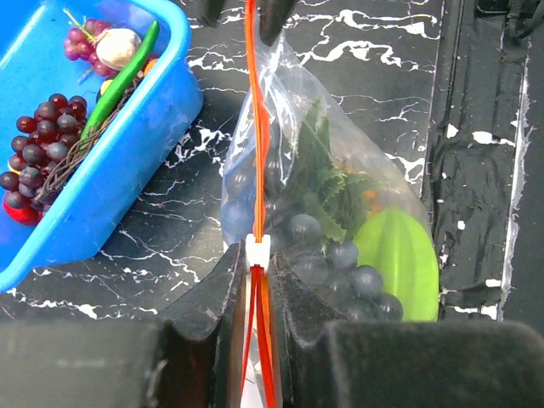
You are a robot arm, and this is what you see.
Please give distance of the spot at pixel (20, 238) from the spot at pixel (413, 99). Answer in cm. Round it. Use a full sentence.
Measured point to point, the spot at pixel (20, 238) and the spot at pixel (413, 99) are 45 centimeters apart.
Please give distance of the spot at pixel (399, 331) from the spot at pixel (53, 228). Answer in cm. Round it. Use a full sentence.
Measured point to point, the spot at pixel (399, 331) and the spot at pixel (53, 228) are 34 centimeters apart.
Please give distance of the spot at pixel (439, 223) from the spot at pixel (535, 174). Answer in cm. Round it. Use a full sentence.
Measured point to point, the spot at pixel (439, 223) and the spot at pixel (535, 174) are 10 centimeters apart.
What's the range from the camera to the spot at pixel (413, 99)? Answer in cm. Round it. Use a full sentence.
From the viewpoint of this photo, the spot at pixel (413, 99) is 38 centimeters away.
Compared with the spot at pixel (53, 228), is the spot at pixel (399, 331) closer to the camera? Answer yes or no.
Yes
